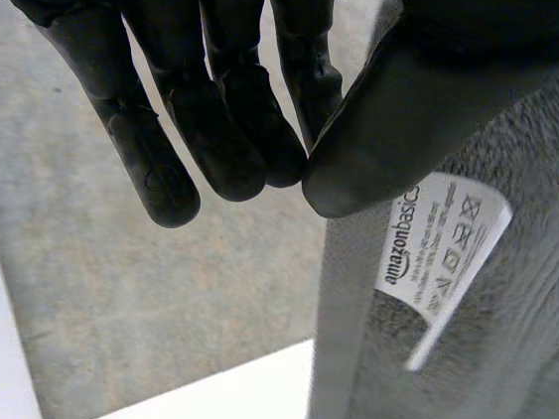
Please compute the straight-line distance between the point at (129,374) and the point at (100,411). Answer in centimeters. Somewhere around 6.1cm.
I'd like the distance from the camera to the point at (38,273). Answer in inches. Maybe 21.4in.
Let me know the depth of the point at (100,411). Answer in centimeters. About 55.0cm from the camera.
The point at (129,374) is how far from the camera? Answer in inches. 22.2in or so.
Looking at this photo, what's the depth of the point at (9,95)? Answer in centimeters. Around 55.2cm.
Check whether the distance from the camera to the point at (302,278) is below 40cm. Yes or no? No.
